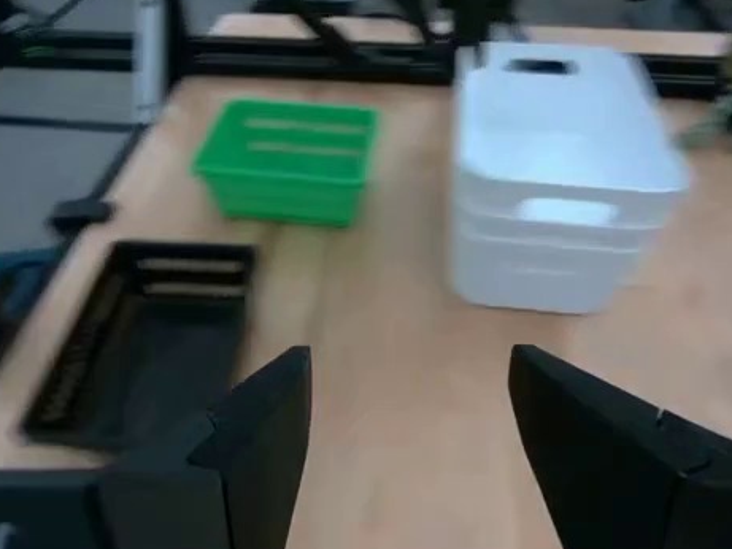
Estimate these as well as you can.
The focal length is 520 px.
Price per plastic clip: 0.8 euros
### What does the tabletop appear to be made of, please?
Wood, or something wood-like.

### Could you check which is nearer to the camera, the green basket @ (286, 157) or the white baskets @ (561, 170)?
The white baskets

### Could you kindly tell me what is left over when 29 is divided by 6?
The remainder is 5.

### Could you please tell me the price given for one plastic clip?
The price given is 0.8 euros per plastic clip.

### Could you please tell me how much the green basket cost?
Can't tell from the photo.

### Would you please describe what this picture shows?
A blurry view past two dark gripper fingers shows a green basket, a black basket and a white container on a light wood-coloured table.

